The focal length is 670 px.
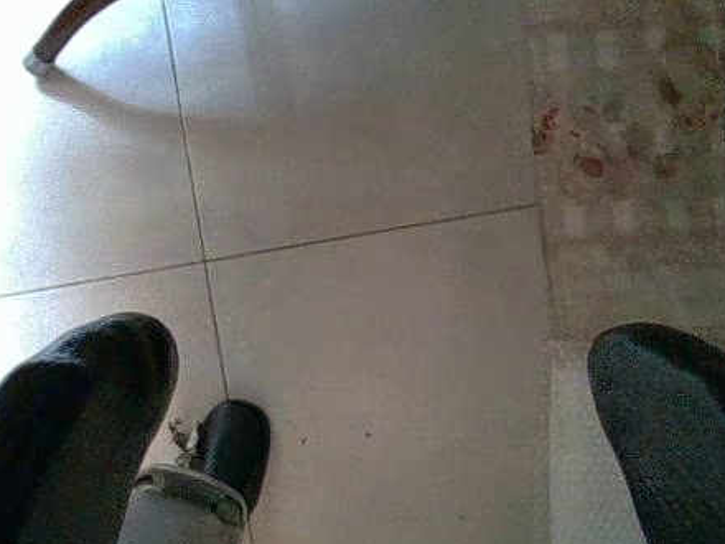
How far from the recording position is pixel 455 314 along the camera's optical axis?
65.5cm

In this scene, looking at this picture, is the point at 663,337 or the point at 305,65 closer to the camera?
the point at 663,337

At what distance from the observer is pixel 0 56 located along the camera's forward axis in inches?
24.25

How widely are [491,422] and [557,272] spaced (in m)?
0.162

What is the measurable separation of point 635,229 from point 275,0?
0.423 metres

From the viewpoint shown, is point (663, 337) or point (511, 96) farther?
point (511, 96)

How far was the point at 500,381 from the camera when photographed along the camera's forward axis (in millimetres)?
657

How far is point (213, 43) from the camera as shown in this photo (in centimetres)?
63.6

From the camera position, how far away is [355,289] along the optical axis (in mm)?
644

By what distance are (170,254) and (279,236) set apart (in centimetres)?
10.6

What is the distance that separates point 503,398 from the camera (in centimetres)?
65.7

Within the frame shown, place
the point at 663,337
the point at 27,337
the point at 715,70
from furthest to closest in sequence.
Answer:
the point at 715,70 → the point at 27,337 → the point at 663,337

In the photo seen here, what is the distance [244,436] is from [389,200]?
0.265 meters

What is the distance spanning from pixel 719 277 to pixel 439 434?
325 millimetres

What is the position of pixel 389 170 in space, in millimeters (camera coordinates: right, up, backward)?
(26, 99, -653)

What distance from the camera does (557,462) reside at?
0.658 meters

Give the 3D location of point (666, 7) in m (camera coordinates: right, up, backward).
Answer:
(0.309, 0.269, -0.693)

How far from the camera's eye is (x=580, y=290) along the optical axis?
2.197 ft

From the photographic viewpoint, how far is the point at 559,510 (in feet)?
2.153

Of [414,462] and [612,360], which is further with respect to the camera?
[414,462]

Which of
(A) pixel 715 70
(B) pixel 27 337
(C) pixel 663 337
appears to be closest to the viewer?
(C) pixel 663 337

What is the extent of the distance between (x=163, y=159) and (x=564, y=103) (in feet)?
1.317

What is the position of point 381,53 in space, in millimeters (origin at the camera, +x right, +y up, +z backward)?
(18, 215, -656)
